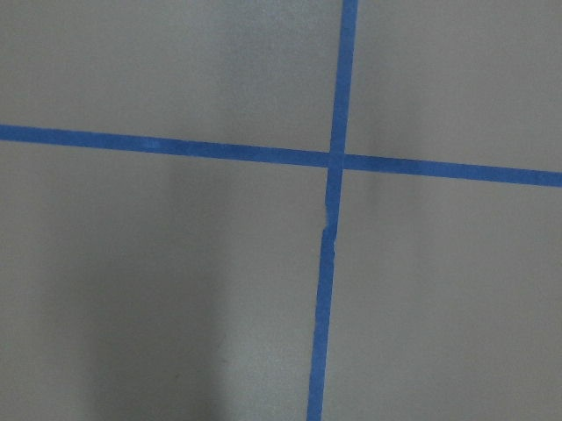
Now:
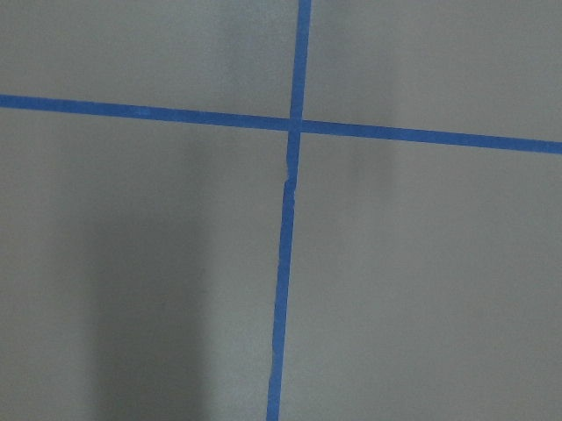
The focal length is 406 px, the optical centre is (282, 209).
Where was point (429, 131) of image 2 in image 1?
[499, 167]
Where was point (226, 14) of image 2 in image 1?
[252, 23]
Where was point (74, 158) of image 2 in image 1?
[67, 200]
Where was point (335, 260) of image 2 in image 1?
[383, 323]
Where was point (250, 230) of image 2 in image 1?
[280, 287]
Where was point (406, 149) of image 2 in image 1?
[470, 189]
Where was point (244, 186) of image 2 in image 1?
[273, 234]
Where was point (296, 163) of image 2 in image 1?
[337, 206]
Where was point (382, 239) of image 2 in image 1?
[439, 298]
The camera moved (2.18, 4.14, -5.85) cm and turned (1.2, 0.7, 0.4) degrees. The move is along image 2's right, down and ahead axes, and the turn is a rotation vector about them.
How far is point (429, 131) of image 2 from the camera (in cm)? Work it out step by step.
Match in image 1: (499, 167)
Lens distortion: small
Corrected for the turn = (499, 167) rotated by (-1.2, -0.7, -0.4) degrees = (492, 174)
Parallax in x = 492 - 429 = 63 px
Pixels from centre = 492 - 282 = 210 px
Depth = (focal length · move right - pixels from centre · move ahead) / parallax = (406 · 2.18 - 210 · (-5.85)) / 63 = (885.08 - (-1228.5)) / 63 = 2113.58 / 63 = 33.5 cm
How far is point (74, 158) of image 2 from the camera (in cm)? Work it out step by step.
Match in image 1: (67, 200)
Lens distortion: small
Corrected for the turn = (67, 200) rotated by (-1.2, -0.7, -0.4) degrees = (61, 210)
Parallax in y = 210 - 158 = 52 px
Pixels from centre = 210 - 209 = 1 px
Depth = (focal length · move down - pixels from centre · move ahead) / parallax = (406 · 4.14 - 1 · (-5.85)) / 52 = (1680.84 - (-5.85)) / 52 = 1686.69 / 52 = 32.4 cm
